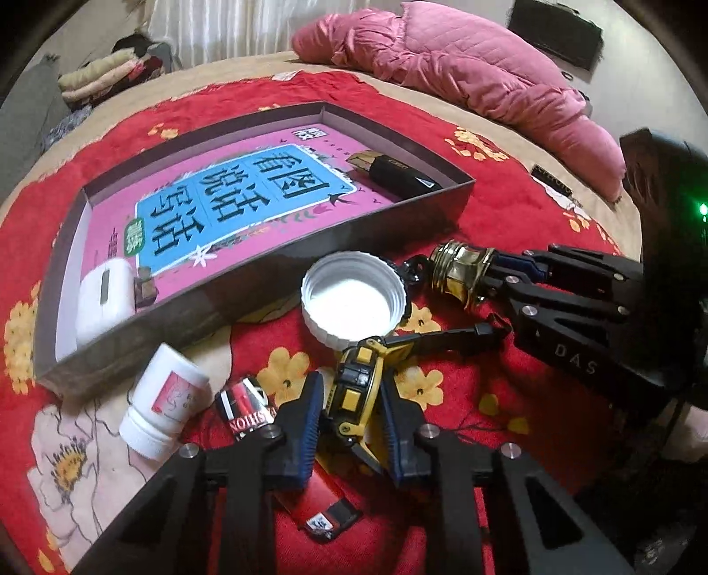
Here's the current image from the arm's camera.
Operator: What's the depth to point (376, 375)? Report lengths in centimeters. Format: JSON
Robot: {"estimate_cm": 9.7}
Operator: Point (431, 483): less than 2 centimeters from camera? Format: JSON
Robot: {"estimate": false}
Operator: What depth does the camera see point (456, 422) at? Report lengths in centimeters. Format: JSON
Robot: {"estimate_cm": 11.4}
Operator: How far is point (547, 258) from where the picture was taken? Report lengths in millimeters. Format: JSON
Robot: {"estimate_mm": 130}
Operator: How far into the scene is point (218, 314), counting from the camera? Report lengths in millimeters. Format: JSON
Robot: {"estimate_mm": 118}
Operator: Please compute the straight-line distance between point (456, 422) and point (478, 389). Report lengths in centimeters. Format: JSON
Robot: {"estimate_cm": 2.2}
